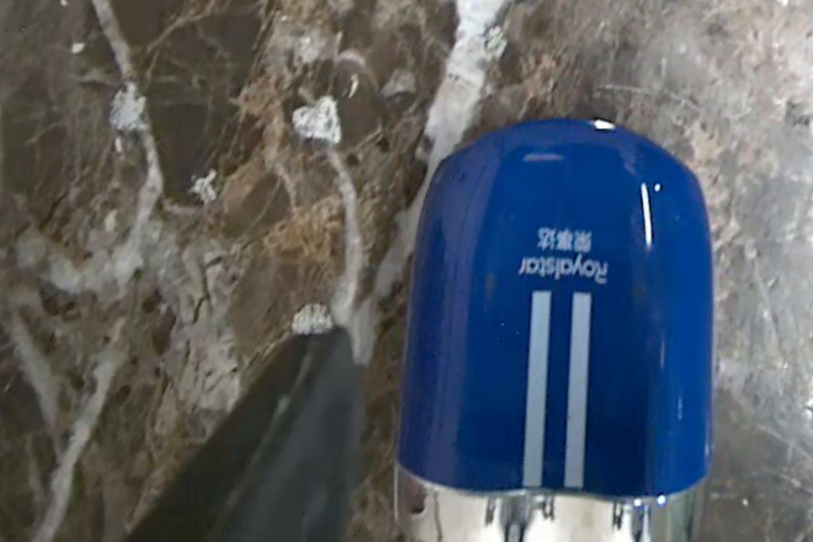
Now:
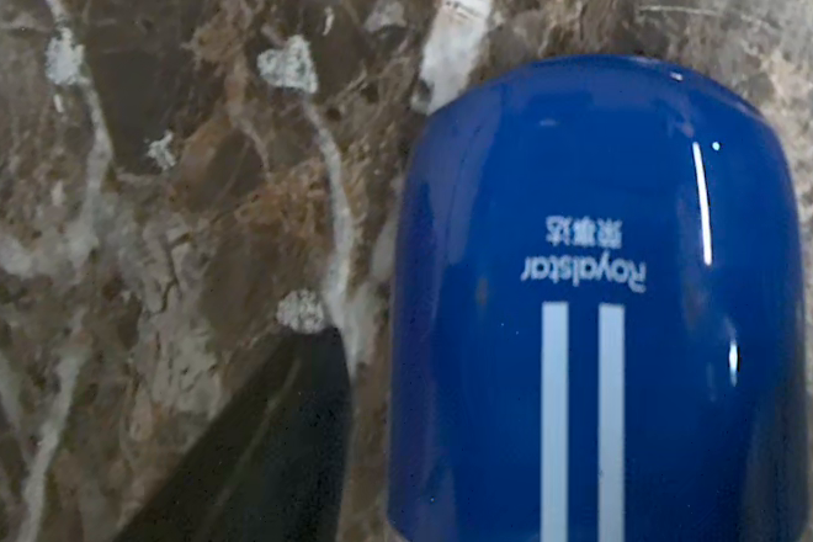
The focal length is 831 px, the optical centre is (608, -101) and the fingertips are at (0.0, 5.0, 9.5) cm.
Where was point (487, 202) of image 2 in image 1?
[494, 216]
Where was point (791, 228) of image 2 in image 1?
[706, 254]
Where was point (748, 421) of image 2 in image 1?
[671, 394]
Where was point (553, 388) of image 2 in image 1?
[537, 354]
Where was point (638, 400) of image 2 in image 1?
[598, 365]
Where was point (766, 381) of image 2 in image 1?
[686, 367]
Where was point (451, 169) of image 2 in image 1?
[463, 193]
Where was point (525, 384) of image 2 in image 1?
[516, 351]
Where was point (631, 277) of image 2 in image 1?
[597, 273]
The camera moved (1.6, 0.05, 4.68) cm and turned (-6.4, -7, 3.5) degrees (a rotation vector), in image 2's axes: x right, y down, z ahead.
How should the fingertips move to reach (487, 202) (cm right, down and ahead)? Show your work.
In image 1: (494, 216)
Lens distortion: small
Without the rotation = (494, 216) rotated by (6.4, 7, -3.5) degrees = (614, 115)
Shift in x = 614 - 487 = 127 px
Pixels from centre = 614 - 608 = 6 px
Depth = (focal length · move right - pixels from centre · move ahead) / shift = (831 · 1.6 - 6 · 4.68) / 127 = (1329.6 - 28.08) / 127 = 1301.52 / 127 = 10.2 cm
Right of the camera ≈ -1.5 cm
Down from the camera ≈ 3.5 cm
Offset = (right, down, depth) - fingertips = (-1.5, 3.5, 10.2) - (0.0, 5.0, 9.5) = (-1.5, -1.5, 0.7) cm
Is that point where the fingertips would close? maybe
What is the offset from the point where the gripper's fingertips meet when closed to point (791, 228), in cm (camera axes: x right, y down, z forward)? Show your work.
In image 1: (706, 254)
Lens distortion: small, but non-square pixels can throw off triangulation
Depth by eye ≈ 10.9 cm
Right of the camera ≈ 2.4 cm
Down from the camera ≈ 4.0 cm
Offset = (right, down, depth) - fingertips = (2.4, 4.0, 10.9) - (0.0, 5.0, 9.5) = (2.4, -1.0, 1.4) cm
Is that point where the fingertips would close? no
